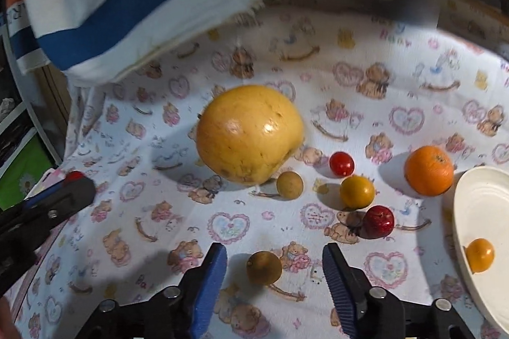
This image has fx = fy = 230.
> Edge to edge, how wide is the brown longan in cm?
2.4cm
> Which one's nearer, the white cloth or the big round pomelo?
the white cloth
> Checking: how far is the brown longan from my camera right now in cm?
14.1cm
